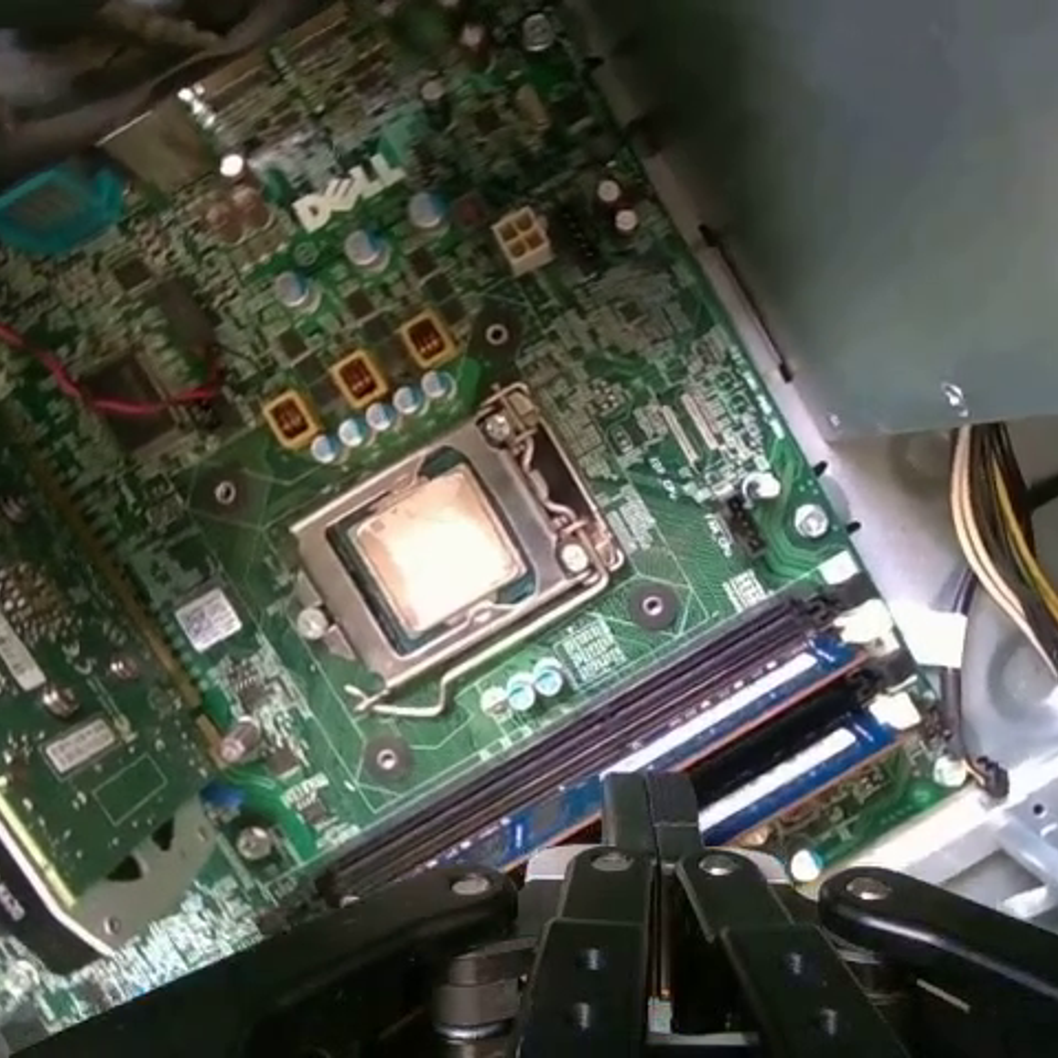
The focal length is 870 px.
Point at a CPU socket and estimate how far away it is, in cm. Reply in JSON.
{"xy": [463, 549], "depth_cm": 20.5}
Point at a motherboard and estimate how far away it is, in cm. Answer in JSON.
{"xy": [336, 486], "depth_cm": 20.7}
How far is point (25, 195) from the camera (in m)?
0.179
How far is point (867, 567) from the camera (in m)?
0.222
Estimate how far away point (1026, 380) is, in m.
0.123
